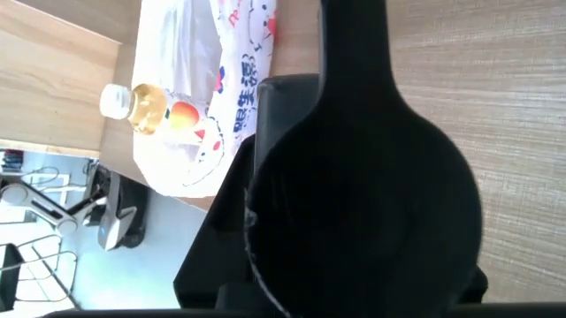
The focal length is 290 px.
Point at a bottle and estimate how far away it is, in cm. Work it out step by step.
Pixel: (160, 110)
Edge pixels: (147, 134), (159, 87)
Apparent size = √((159 − 147)² + (134 − 87)²) = 49 px
Real size ≈ 6.5 cm
Depth = focal length × real size ÷ apparent size = 290 × 6.5 ÷ 49 = 38.5 cm
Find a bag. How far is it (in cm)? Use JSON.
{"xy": [183, 63], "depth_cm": 47.2}
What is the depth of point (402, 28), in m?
0.319
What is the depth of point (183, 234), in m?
1.696
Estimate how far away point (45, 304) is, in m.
2.547
